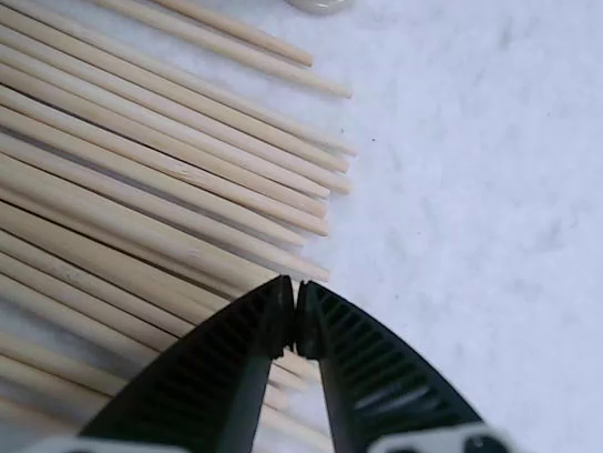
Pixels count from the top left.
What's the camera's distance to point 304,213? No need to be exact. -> ~19 cm
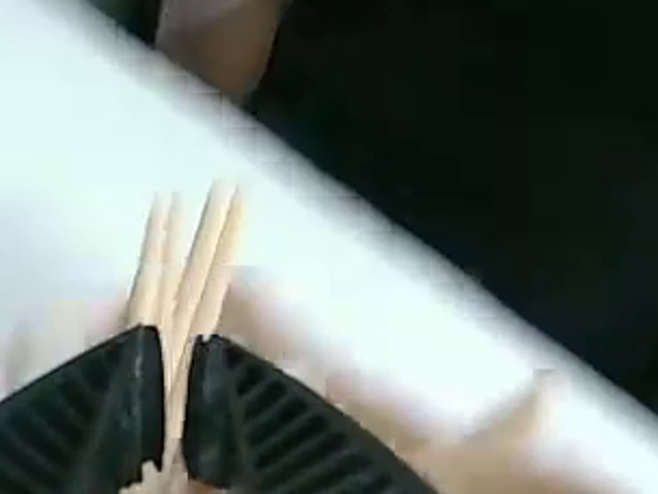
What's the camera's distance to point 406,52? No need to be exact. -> ~70 cm
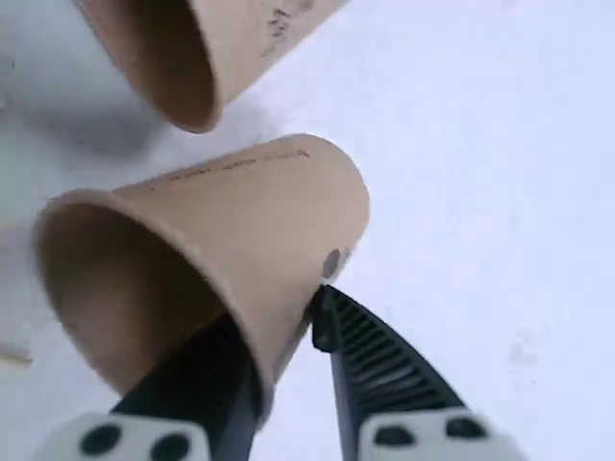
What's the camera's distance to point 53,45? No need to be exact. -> ~15 cm
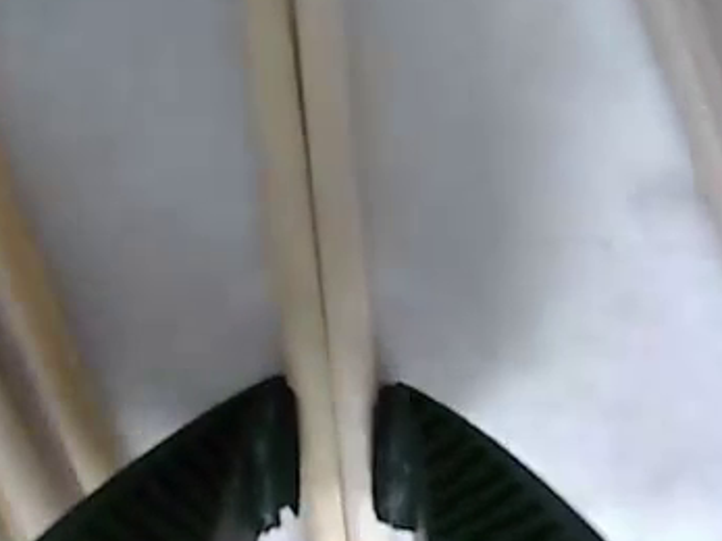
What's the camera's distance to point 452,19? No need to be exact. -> ~11 cm
